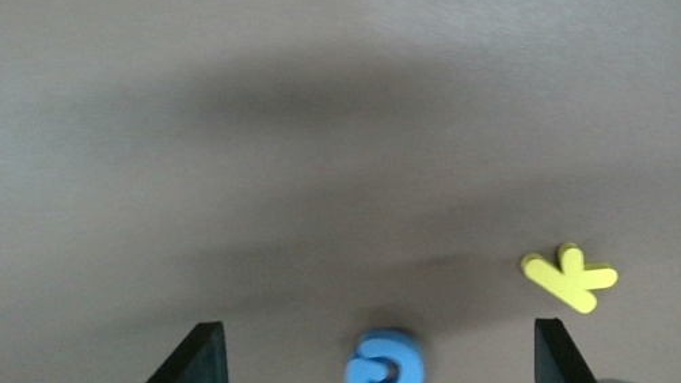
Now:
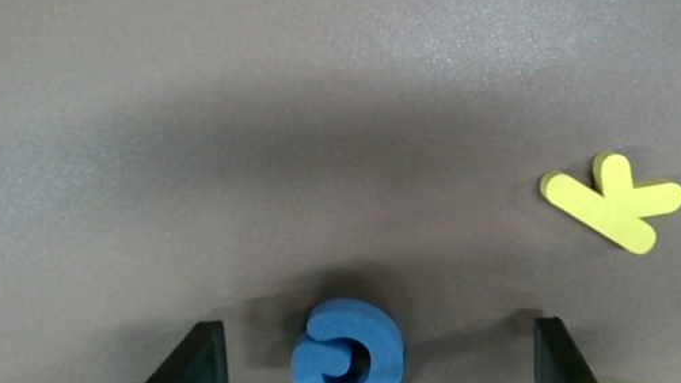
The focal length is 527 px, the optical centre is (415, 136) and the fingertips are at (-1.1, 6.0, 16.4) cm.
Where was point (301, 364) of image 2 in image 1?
[353, 372]
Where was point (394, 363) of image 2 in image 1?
[416, 374]
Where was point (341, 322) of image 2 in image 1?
[381, 346]
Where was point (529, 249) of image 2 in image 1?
[512, 304]
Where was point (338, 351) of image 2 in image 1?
[378, 365]
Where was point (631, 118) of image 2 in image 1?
[585, 222]
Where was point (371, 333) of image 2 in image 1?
[402, 354]
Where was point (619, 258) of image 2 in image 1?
[571, 315]
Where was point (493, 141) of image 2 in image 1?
[488, 227]
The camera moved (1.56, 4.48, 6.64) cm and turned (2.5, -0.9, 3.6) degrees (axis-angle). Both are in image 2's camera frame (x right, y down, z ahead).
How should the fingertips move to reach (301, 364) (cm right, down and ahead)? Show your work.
Same point in image 1: (353, 372)
Lens distortion: small
With the camera's turn undone = (353, 372) rotated by (-2.5, 0.9, -3.6) degrees = (376, 403)
Shift in x = 376 - 301 = 75 px
Pixels from centre = 376 - 415 = -39 px
Depth = (focal length × move right - pixels from centre × move ahead) / shift = (527 × 1.56 - (-39) × 6.64) / 75 = (822.12 - (-258.96)) / 75 = 1081.08 / 75 = 14.4 cm
Right of the camera = (x - centre x) × depth / focal length = (301 - 415) × 14.4 / 527 = -3.1 cm
Down from the camera = (y - centre y) × depth / focal length = (364 - 136) × 14.4 / 527 = 6.2 cm
Offset = (right, down, depth) - fingertips = (-3.1, 6.2, 14.4) - (-1.1, 6.0, 16.4) = (-2.0, 0.2, -2.0) cm
Between the fingers? maybe
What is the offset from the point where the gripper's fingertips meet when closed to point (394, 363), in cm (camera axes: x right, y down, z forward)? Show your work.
Same point in image 1: (416, 374)
Lens distortion: small
With the camera's turn undone = (416, 374) rotated by (-2.5, 0.9, -3.6) degrees = (440, 402)
Shift in x = 440 - 394 = 46 px
Pixels from centre = 440 - 415 = 25 px
Depth = (focal length × move right - pixels from centre × move ahead) / shift = (527 × 1.56 - 25 × 6.64) / 46 = (822.12 - 166) / 46 = 656.12 / 46 = 14.3 cm
Right of the camera = (x - centre x) × depth / focal length = (394 - 415) × 14.3 / 527 = -0.6 cm
Down from the camera = (y - centre y) × depth / focal length = (363 - 136) × 14.3 / 527 = 6.2 cm
Offset = (right, down, depth) - fingertips = (-0.6, 6.2, 14.3) - (-1.1, 6.0, 16.4) = (0.5, 0.2, -2.1) cm
Between the fingers? yes
